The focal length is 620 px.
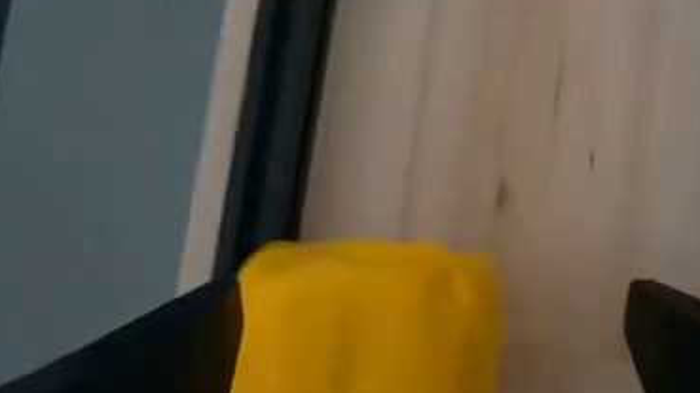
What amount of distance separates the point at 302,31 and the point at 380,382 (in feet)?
0.395

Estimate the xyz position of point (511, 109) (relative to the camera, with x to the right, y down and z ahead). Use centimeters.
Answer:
(5.1, -2.8, 19.1)

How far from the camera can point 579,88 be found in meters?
0.186

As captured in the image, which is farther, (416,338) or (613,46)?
(613,46)

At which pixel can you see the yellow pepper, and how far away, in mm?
(357, 380), 132 mm

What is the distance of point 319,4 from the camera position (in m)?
0.206

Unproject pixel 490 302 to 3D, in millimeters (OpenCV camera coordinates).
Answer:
(33, 25, 142)

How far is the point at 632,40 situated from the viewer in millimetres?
183

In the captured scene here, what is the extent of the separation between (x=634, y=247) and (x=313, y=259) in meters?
0.097

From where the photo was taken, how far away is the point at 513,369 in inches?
7.16

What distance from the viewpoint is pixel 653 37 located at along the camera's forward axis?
181mm

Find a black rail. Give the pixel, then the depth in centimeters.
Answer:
(293, 67), 20.3 centimeters

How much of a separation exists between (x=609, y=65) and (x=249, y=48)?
0.374 ft

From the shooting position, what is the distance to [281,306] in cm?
13.7

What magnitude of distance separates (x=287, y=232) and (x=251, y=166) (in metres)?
0.025

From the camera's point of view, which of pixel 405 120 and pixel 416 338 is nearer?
pixel 416 338

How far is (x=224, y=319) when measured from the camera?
95mm

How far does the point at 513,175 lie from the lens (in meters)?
0.188

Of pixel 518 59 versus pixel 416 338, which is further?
pixel 518 59
